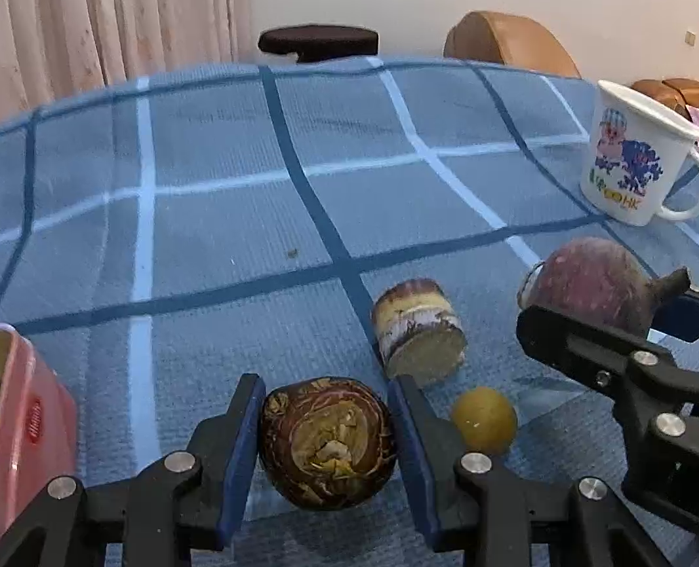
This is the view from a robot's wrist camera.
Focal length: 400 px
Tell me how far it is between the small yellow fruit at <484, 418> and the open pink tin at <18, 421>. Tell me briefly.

The small yellow fruit at <484, 418> and the open pink tin at <18, 421> are 0.150 m apart.

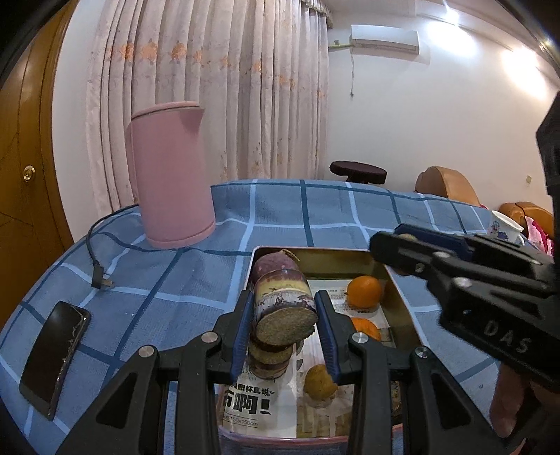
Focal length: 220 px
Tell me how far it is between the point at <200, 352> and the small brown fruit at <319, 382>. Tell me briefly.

The point at <200, 352> and the small brown fruit at <319, 382> are 0.105 m apart.

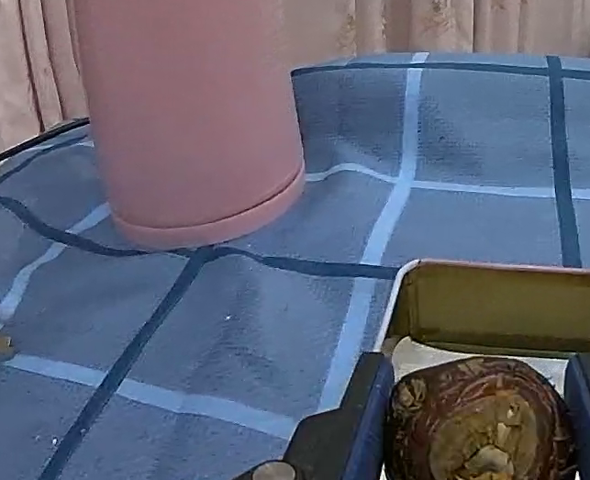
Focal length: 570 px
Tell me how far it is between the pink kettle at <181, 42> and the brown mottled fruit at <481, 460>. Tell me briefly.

The pink kettle at <181, 42> and the brown mottled fruit at <481, 460> are 0.257 m apart.

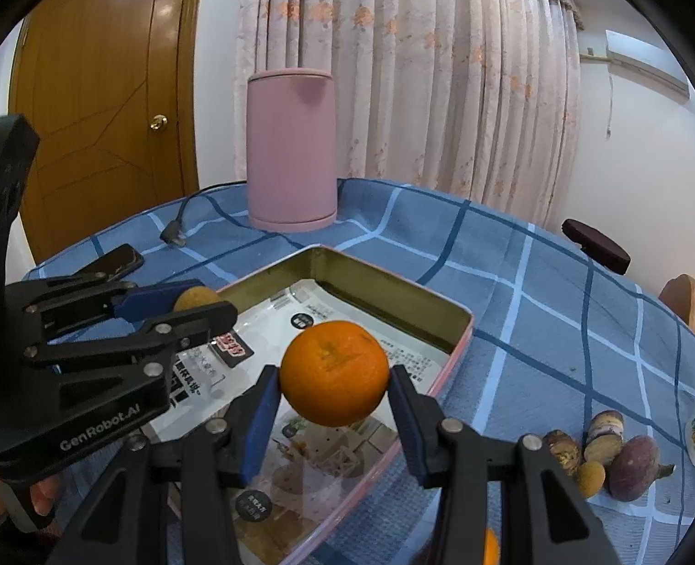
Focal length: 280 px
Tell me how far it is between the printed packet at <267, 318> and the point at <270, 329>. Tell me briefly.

The printed packet at <267, 318> and the point at <270, 329> are 0.011 m apart.

